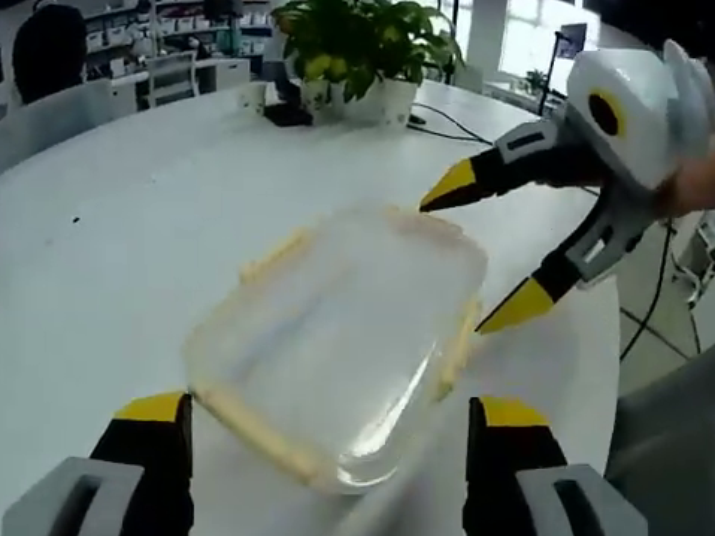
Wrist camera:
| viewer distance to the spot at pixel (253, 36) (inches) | 168 |
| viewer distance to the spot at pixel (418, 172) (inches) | 18 |
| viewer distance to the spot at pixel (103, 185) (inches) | 14 |
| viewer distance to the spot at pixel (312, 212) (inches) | 13 |
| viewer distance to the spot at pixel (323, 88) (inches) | 25 |
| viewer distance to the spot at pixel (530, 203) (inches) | 17 |
